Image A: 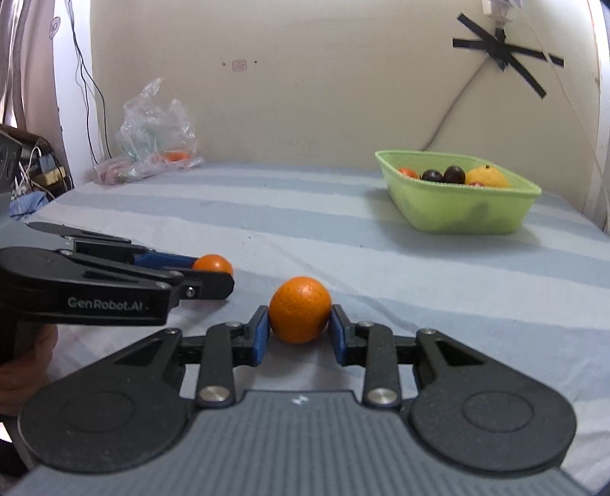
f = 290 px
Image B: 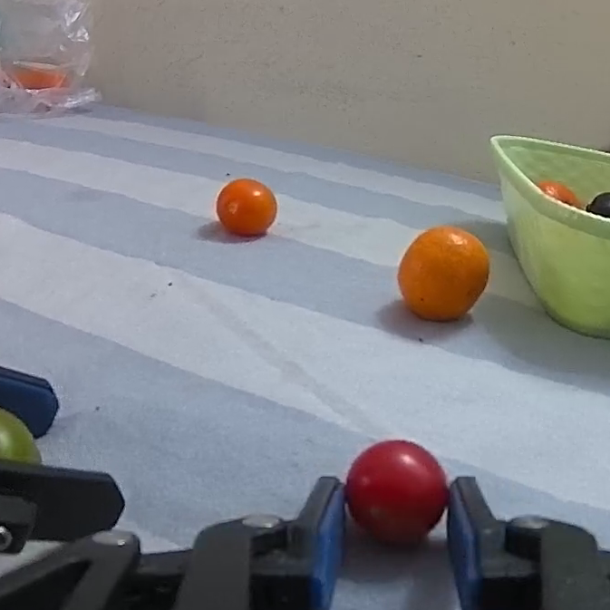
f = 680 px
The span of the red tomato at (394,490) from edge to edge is 0.024 meters.
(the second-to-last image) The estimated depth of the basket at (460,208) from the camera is 0.225 meters.
